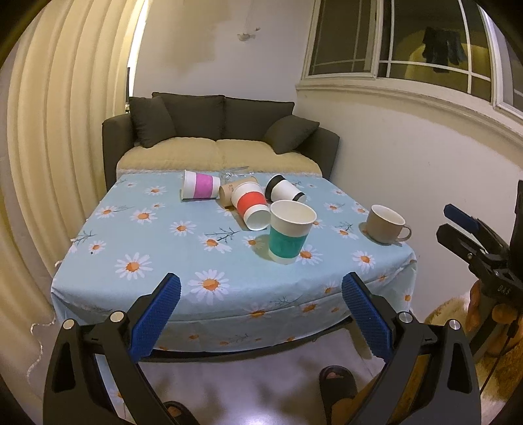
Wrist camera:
In a horizontally flipped copy of this photo, is the beige mug to the right or left of the plain brown cup @ [228, 192]?
=> left
If something struck the beige mug on its right as seen in the photo, would the beige mug move toward the middle or the edge of the frame?
=> the middle
To get the green-banded cup @ [289, 232] sharp after focusing on the black-banded cup @ [284, 190], would the focus have to move farther out?
=> no
